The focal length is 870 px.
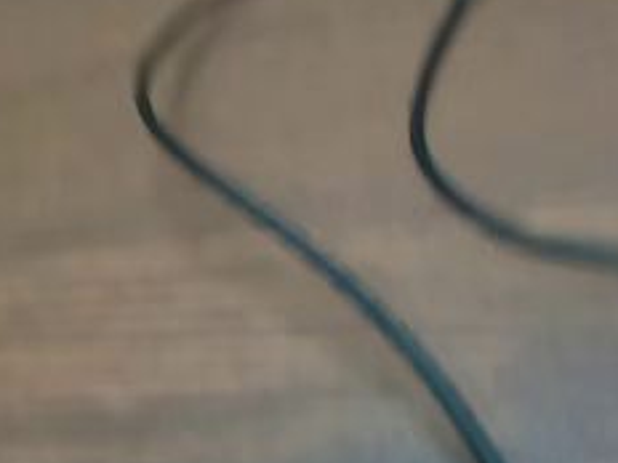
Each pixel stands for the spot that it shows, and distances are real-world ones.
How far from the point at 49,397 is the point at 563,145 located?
0.547 ft

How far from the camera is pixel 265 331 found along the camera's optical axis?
23.8cm

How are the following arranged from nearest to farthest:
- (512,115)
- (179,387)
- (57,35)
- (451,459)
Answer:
(451,459) < (179,387) < (512,115) < (57,35)

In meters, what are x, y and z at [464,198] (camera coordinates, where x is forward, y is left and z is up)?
(0.257, -0.045, 0.010)

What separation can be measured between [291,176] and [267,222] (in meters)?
0.020

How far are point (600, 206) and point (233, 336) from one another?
108 mm

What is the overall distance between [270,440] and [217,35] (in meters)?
0.182

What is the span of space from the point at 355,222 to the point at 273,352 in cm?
5.0

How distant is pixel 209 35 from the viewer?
0.342 metres

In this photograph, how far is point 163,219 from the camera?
0.276 m

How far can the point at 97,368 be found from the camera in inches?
9.48

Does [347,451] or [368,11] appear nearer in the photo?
[347,451]

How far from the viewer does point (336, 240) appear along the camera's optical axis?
255 mm

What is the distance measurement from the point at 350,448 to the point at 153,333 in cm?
6.9

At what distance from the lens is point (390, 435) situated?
21.1 centimetres

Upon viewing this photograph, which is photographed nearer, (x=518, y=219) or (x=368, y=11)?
(x=518, y=219)

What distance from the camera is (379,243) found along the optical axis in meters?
0.252

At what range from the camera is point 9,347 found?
25.2 centimetres

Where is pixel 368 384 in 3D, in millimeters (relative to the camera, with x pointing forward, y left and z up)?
(221, -15, -39)

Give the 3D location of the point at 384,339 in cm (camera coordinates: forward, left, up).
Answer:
(23.0, -1.9, -2.8)

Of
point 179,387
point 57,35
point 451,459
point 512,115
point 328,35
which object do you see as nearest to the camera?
point 451,459

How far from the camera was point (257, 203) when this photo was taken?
272 millimetres

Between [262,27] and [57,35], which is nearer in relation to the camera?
[262,27]
